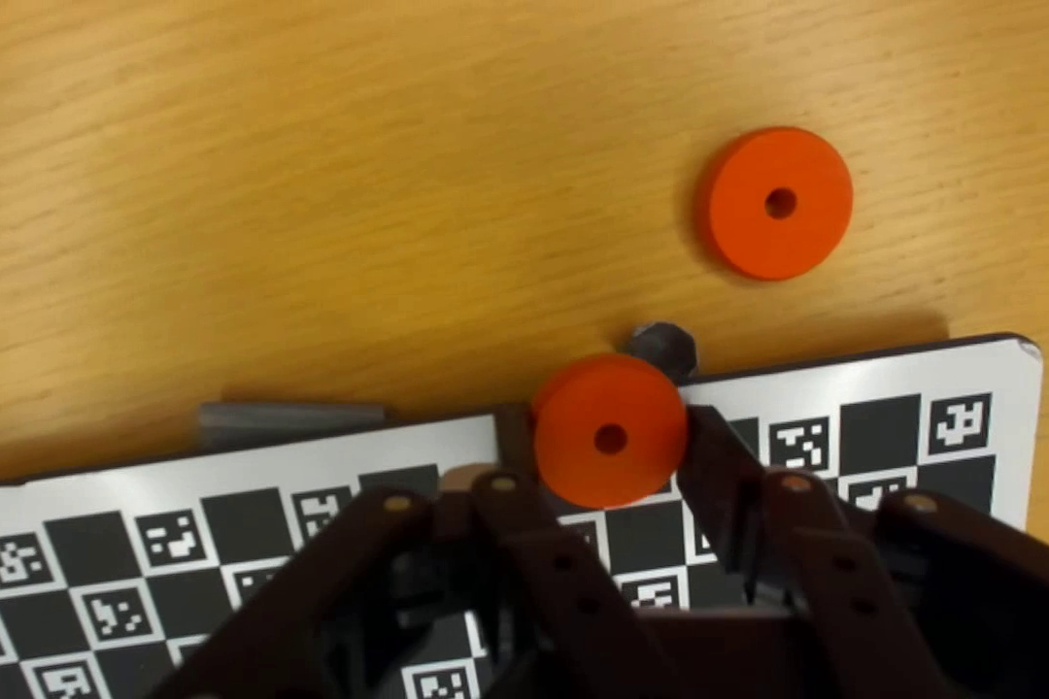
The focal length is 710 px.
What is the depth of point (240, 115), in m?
0.175
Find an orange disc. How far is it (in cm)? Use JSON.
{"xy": [611, 413], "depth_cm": 16.1}
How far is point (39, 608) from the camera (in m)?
0.186
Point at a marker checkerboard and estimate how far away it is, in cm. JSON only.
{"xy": [108, 544], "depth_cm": 18.1}
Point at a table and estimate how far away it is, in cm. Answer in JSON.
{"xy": [147, 244], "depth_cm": 18.3}
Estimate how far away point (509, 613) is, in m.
0.102
